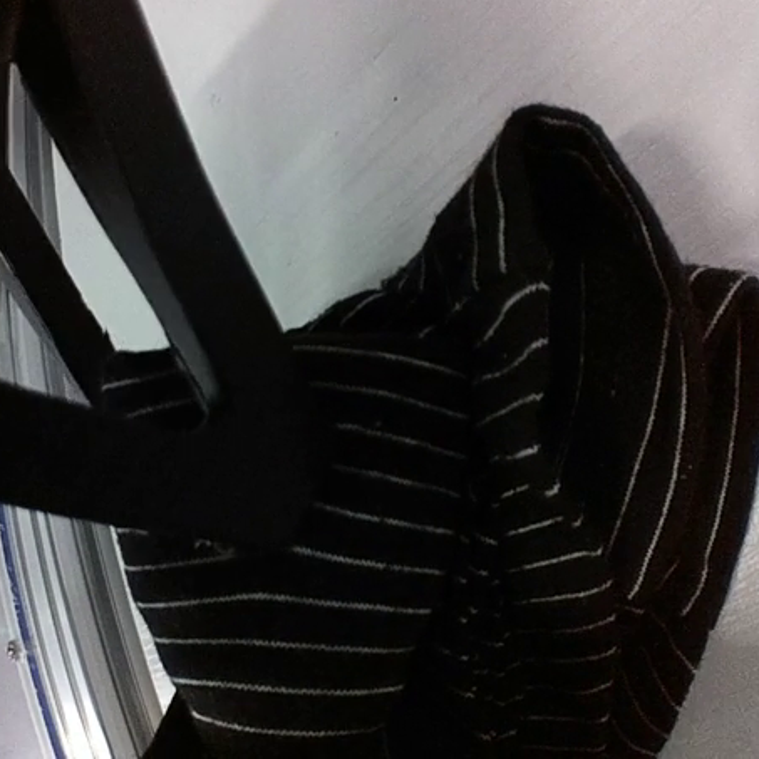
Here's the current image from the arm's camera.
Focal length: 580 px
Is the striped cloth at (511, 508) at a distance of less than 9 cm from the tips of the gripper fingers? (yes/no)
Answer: yes
